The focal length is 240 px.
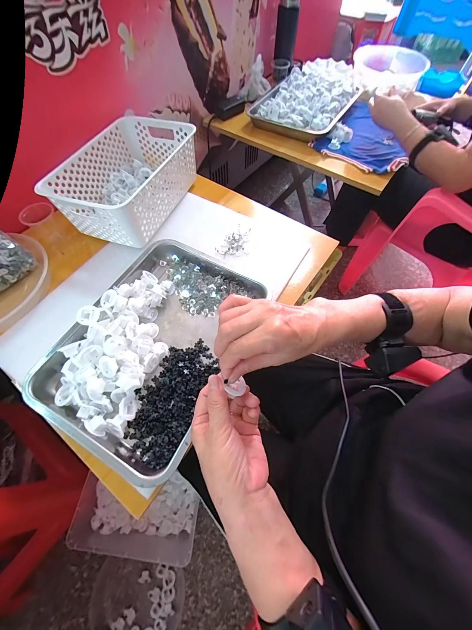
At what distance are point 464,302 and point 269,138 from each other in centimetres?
68.1

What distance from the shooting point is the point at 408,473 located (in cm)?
20.6

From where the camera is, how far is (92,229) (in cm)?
52.7

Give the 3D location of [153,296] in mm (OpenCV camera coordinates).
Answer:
(-151, -34, 443)

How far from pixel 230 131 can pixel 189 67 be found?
17.6cm

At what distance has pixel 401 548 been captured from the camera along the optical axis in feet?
0.57

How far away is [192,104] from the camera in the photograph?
28.22 inches

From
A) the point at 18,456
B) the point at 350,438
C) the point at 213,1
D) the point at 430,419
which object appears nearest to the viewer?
the point at 430,419

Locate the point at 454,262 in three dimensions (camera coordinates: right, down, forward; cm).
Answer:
(65.8, -15.9, 73.0)

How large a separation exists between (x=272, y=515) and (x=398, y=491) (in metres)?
0.11

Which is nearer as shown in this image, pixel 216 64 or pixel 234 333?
pixel 234 333

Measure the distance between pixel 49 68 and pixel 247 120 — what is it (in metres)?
0.48

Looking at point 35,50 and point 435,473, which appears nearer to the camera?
point 435,473

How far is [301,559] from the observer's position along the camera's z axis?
22.2cm

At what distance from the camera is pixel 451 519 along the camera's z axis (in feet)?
0.55

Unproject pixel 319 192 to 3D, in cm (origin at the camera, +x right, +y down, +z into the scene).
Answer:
(40.8, -60.0, 118.8)

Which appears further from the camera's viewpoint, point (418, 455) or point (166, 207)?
point (166, 207)

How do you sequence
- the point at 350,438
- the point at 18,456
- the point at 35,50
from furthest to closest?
the point at 18,456
the point at 35,50
the point at 350,438

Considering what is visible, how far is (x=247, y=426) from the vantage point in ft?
0.95

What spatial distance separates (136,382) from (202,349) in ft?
0.38

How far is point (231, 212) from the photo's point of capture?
1.879ft

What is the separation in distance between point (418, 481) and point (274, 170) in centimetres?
125.0

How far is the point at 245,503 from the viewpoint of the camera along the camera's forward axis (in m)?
0.22
